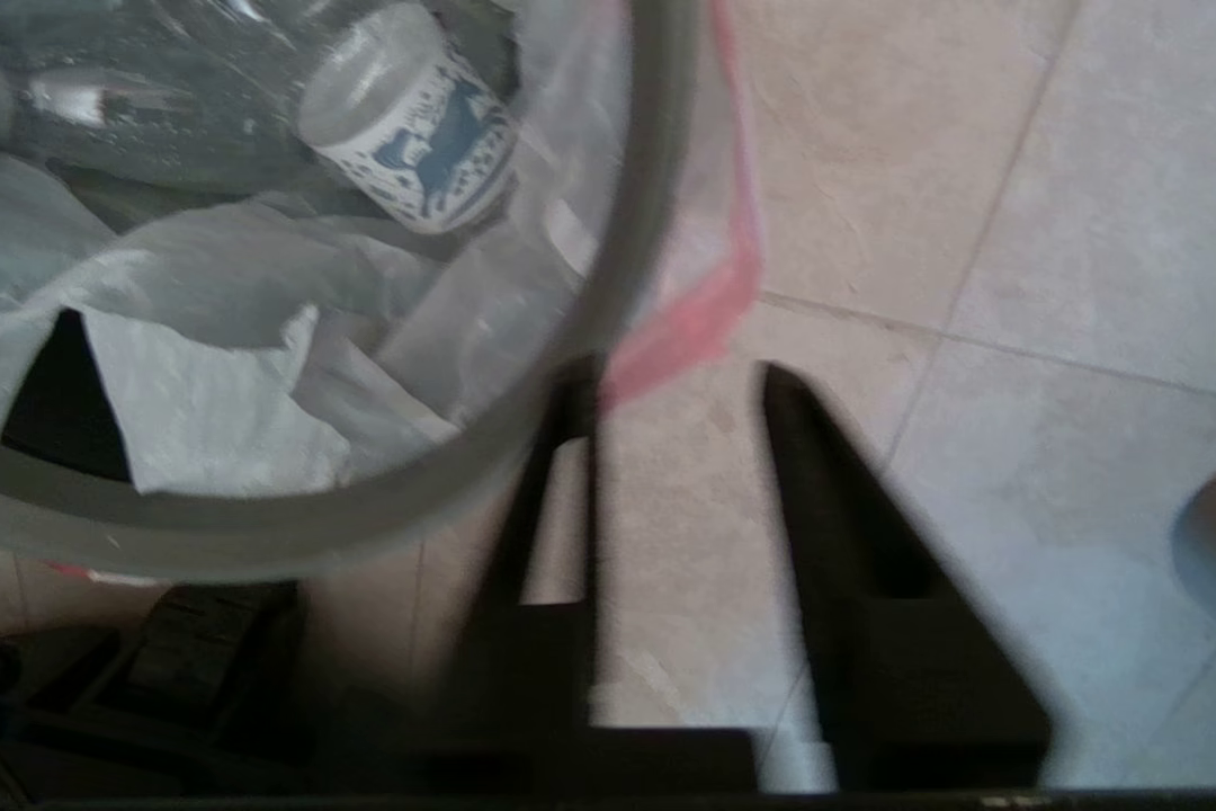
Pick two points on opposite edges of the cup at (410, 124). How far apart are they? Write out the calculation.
True size ~ 5.9 cm
Edge pixels: (358, 188), (466, 58)
Size in the image = sqrt((466 - 358)**2 + (188 - 58)**2) = 169 px
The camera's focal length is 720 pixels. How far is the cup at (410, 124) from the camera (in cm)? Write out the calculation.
Distance = focal length * true size / size in the image = 720 * 5.9 / 169 = 25.1 cm
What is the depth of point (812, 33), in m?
0.375
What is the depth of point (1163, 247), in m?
0.414
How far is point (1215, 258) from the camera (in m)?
0.415
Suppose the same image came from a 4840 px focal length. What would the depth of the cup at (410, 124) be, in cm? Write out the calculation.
Distance = focal length * true size / size in the image = 4840 * 5.9 / 169 = 169.0 cm
